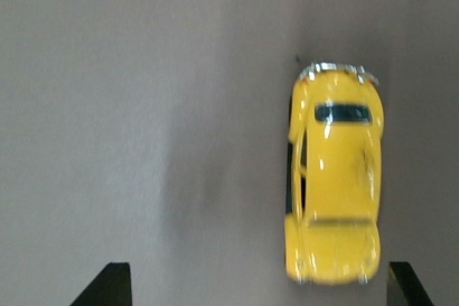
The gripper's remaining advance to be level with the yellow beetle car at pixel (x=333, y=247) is 37 mm.
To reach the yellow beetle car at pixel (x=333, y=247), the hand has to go right.
